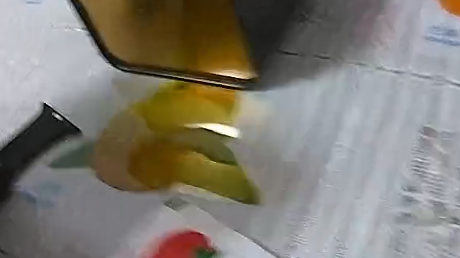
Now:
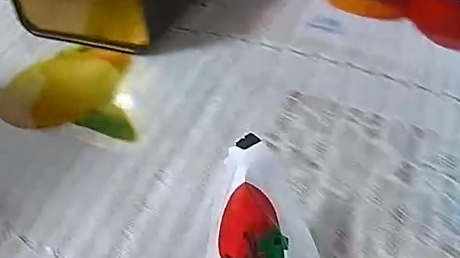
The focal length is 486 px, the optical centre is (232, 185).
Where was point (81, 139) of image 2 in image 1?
[194, 202]
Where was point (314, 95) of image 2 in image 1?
[446, 130]
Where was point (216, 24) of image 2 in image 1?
[325, 44]
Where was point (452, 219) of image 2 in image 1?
out of view
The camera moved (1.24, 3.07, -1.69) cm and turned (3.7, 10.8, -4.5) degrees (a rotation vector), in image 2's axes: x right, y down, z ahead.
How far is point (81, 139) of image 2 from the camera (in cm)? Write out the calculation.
Same point in image 1: (194, 202)
Lens distortion: too large to triangulate
Depth by eye ≈ 17.3 cm
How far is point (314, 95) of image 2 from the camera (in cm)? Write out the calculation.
Same point in image 1: (446, 130)
Lens distortion: too large to triangulate
Depth by eye ≈ 18.4 cm
